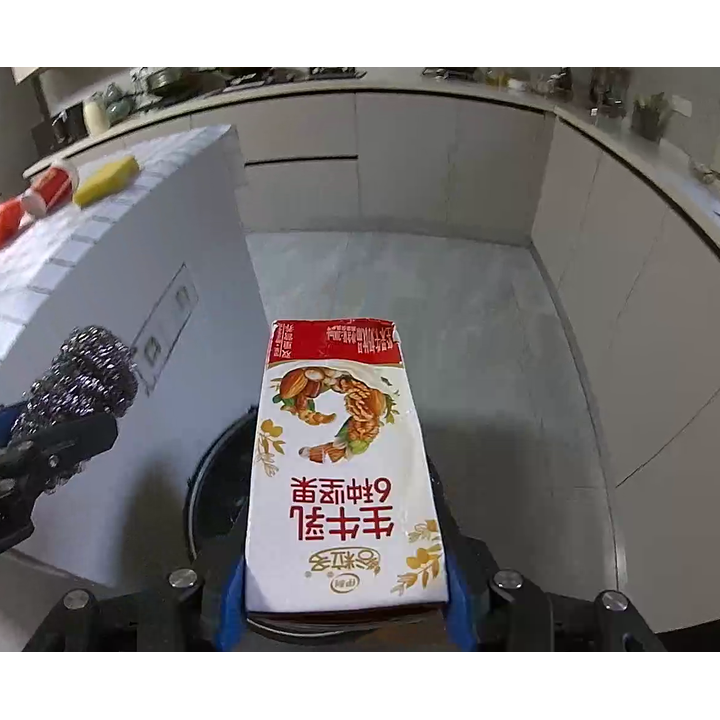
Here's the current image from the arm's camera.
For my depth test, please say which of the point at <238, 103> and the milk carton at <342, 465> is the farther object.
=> The point at <238, 103> lies farther out.
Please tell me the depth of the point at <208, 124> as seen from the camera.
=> About 1.395 metres from the camera.
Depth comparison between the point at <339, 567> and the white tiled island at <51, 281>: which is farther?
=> The white tiled island at <51, 281> lies farther out.
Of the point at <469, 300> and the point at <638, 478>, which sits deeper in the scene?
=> The point at <469, 300> is the farther one.
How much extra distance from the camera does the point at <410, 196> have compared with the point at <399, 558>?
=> The gap is 1.578 metres.
